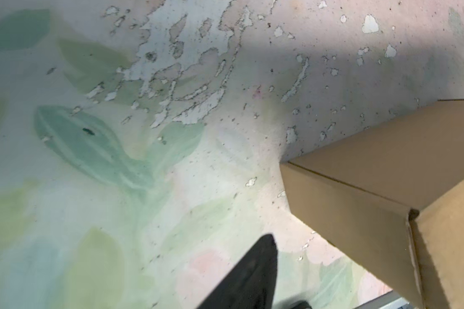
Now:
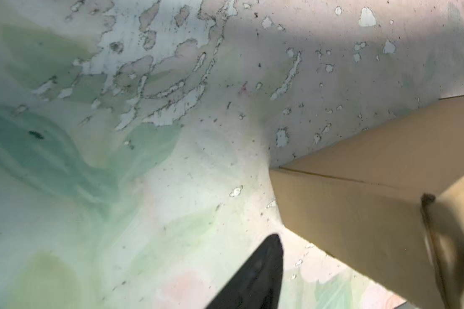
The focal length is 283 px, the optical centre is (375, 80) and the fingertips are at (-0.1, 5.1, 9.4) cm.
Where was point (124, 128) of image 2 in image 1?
[158, 126]
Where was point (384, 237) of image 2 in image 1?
[376, 238]
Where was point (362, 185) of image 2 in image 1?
[358, 191]
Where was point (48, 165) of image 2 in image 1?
[97, 156]
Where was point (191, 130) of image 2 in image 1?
[212, 128]
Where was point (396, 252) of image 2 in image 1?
[386, 252]
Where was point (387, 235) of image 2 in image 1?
[379, 236]
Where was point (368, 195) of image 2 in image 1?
[363, 201]
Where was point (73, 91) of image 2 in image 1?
[116, 94]
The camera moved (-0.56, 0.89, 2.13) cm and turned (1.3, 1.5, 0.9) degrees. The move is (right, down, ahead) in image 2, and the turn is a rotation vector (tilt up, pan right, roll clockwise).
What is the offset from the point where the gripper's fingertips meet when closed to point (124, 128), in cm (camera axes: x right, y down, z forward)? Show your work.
Same point in image 1: (158, 126)
Lens distortion: small
With the camera's turn undone = (158, 126) rotated by (-1.3, -1.5, -0.9) degrees = (146, 137)
Parallax in x = 146 − 124 = 22 px
Pixels from centre = 146 − 375 = -229 px
Depth = (focal length × move right − pixels from centre × move ahead) ÷ parallax = (283 × (-0.56) − (-229) × 2.13) ÷ 22 = (-158.48 − (-487.77)) ÷ 22 = 329.29 ÷ 22 = 15.0 cm
Right of the camera ≈ -13.3 cm
Down from the camera ≈ 2.3 cm
From the fingertips = (right, down, depth) − fingertips = (-13.3, 2.3, 15.0) − (-0.1, 5.1, 9.4) = (-13.2, -2.8, 5.6) cm
Between the fingers? no
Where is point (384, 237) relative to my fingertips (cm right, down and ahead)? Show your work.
Same point in image 1: (376, 238)
Lens distortion: small
With the camera's turn undone = (376, 238) rotated by (-1.3, -1.5, -0.9) degrees = (371, 247)
Parallax in x = 371 − 384 = -13 px
Pixels from centre = 371 − 375 = -4 px
Depth = (focal length × move right − pixels from centre × move ahead) ÷ parallax = (283 × (-0.56) − (-4) × 2.13) ÷ (-13) = (-158.48 − (-8.52)) ÷ (-13) = -149.96 ÷ (-13) = 11.5 cm
Right of the camera ≈ 0.4 cm
Down from the camera ≈ 5.9 cm
From the fingertips = (right, down, depth) − fingertips = (0.4, 5.9, 11.5) − (-0.1, 5.1, 9.4) = (0.5, 0.8, 2.1) cm
Between the fingers? maybe
